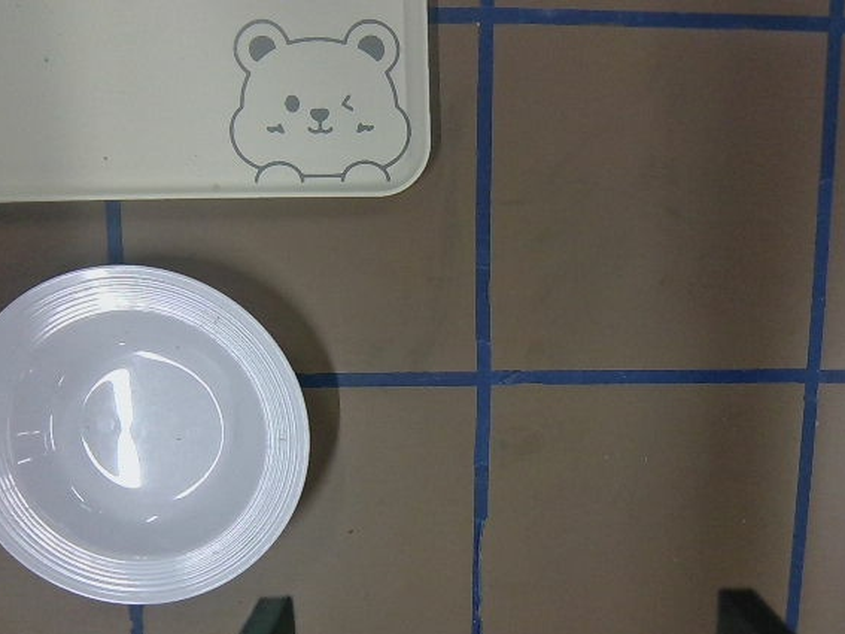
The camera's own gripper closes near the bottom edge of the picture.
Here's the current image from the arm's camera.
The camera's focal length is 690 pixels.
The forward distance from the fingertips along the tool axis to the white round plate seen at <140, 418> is 12.0 in.
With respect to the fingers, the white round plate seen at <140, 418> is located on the left.
